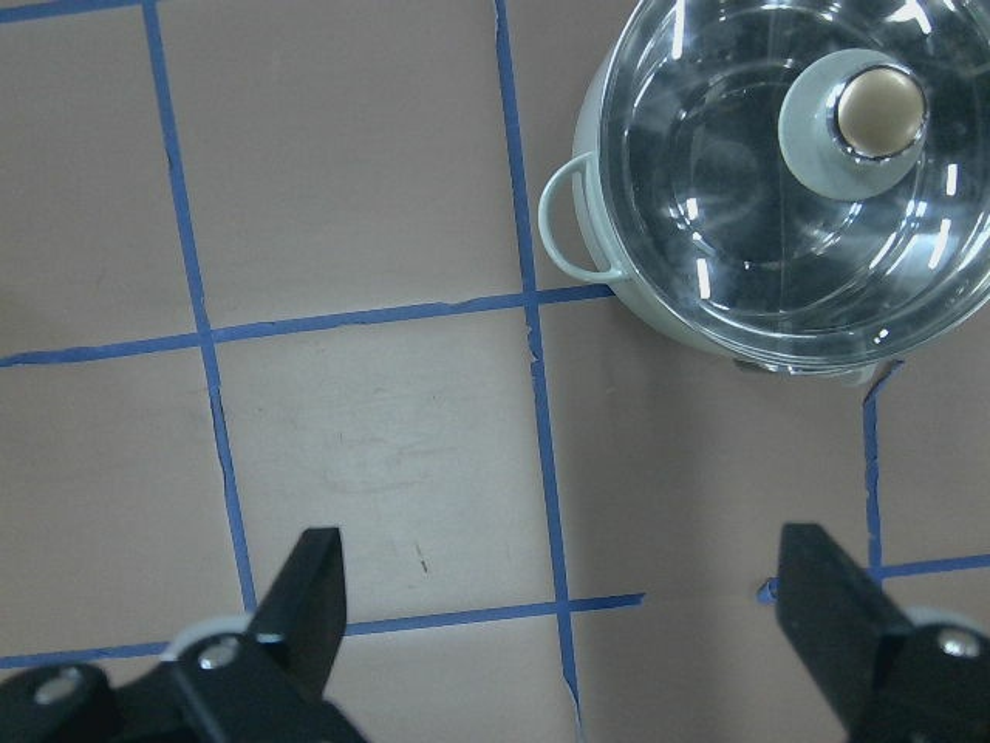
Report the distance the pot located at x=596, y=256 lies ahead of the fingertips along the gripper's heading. 30.0 centimetres.
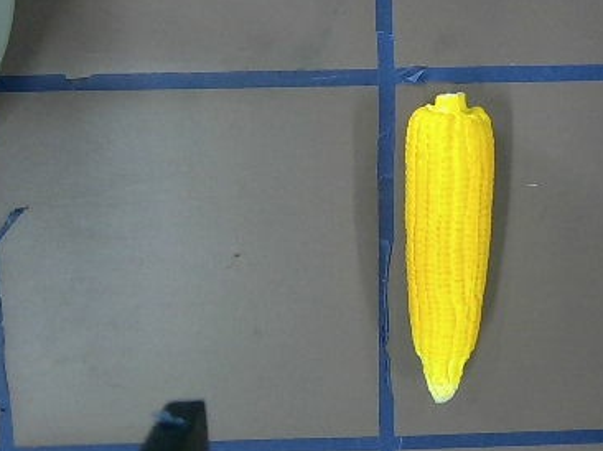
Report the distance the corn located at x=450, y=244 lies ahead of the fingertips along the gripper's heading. 27.2 centimetres.
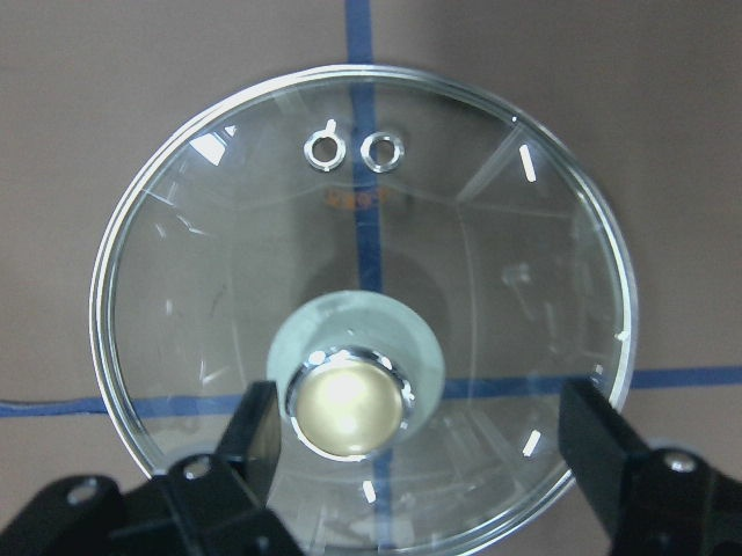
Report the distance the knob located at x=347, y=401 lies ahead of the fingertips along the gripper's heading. 2.0 centimetres.
